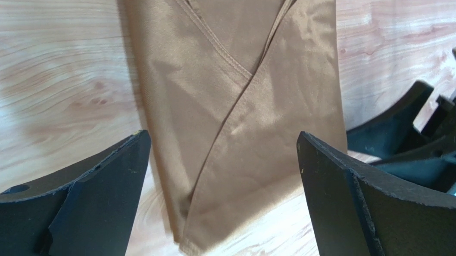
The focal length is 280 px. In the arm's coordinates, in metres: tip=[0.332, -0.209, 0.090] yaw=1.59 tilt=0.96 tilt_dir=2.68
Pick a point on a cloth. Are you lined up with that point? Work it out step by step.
Cloth: pixel (231, 4)
Where the gripper would land, going straight down: (166, 122)
Offset right in the image ≈ 0.057 m
Offset up in the image ≈ 0.098 m
Image right, in the arm's axes = (cos(yaw), sin(yaw)) = (cos(1.59), sin(1.59)) = (-0.019, 1.000)
Image up, in the arm's axes = (-sin(yaw), cos(yaw)) = (-1.000, -0.019)
Move = offset right · image right + offset up · image up = 0.057 · (-0.019, 1.000) + 0.098 · (-1.000, -0.019) = (-0.099, 0.055) m
New position = tip + move = (0.332, -0.209) + (-0.099, 0.055) = (0.233, -0.154) m
Distance to move = √((-0.099)² + 0.055²) = 0.113 m
Lined up (within 0.02 m)? 0.113 ≥ 0.02, so no
